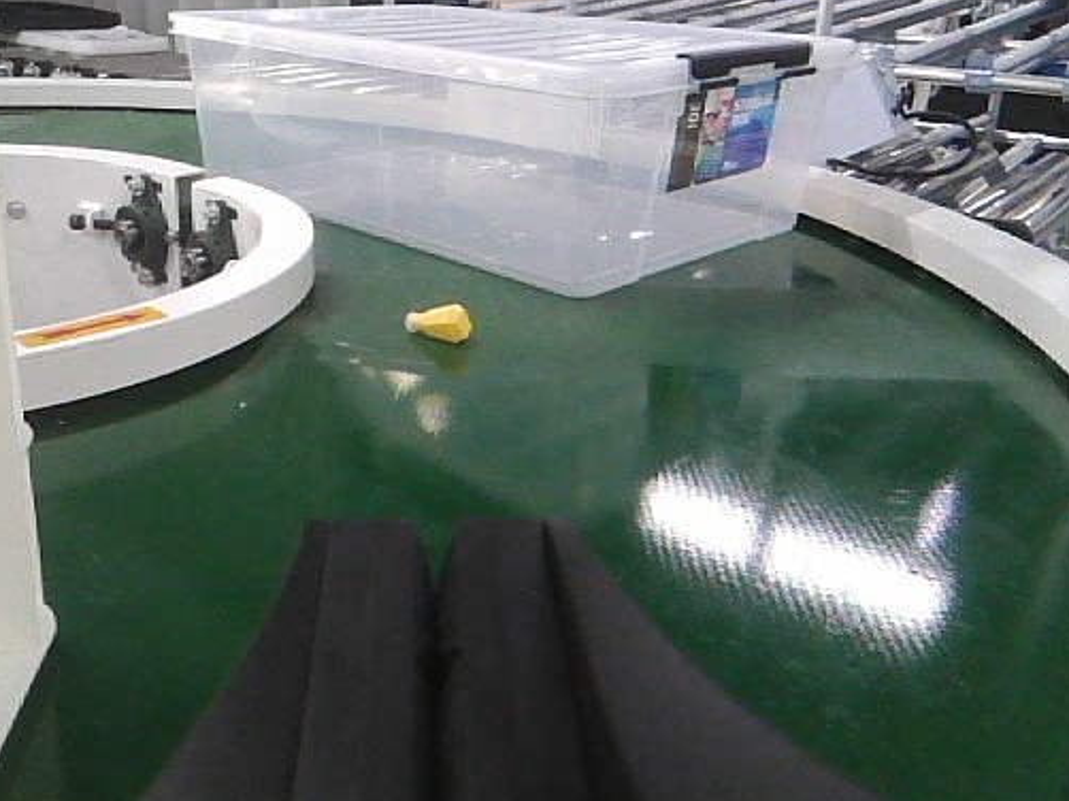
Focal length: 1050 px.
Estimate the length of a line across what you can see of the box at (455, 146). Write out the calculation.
Actual size ≈ 58.2 cm
Opposite edges: (201, 127), (802, 174)
Size in pixels = √((802 − 201)² + (174 − 127)²) = 603 px
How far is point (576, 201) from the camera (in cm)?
77.4
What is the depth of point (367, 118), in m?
0.905
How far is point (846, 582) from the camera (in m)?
0.457
